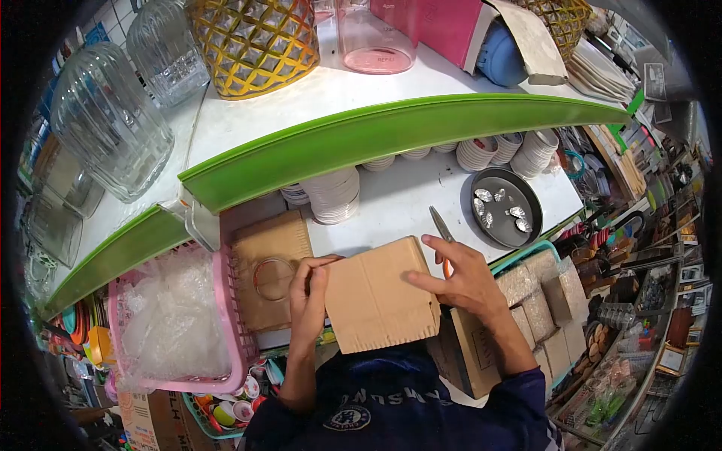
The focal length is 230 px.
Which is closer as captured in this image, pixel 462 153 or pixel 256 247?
pixel 256 247

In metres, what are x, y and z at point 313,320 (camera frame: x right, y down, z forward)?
(-0.068, 0.125, 0.272)

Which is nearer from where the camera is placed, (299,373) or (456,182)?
(299,373)

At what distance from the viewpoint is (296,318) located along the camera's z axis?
276 millimetres

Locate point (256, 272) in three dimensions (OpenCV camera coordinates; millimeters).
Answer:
(-200, 89, 381)

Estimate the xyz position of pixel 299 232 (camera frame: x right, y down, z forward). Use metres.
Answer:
(-0.126, 0.017, 0.424)

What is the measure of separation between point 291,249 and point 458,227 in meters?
0.351

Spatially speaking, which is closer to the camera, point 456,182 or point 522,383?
point 522,383

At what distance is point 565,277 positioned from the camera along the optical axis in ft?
1.356

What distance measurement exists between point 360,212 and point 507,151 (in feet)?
1.330

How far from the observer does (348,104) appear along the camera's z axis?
0.132 m

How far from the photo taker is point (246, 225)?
431 mm

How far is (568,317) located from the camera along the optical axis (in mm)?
387

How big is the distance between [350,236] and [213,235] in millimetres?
345

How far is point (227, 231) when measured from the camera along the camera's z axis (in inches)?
16.38

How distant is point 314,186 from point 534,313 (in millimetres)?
622

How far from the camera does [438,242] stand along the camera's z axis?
25.4 cm

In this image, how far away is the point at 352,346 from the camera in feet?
0.865

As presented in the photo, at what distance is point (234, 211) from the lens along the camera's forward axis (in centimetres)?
44.5

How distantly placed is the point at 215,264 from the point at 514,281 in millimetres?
664

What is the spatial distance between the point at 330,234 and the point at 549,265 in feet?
2.038
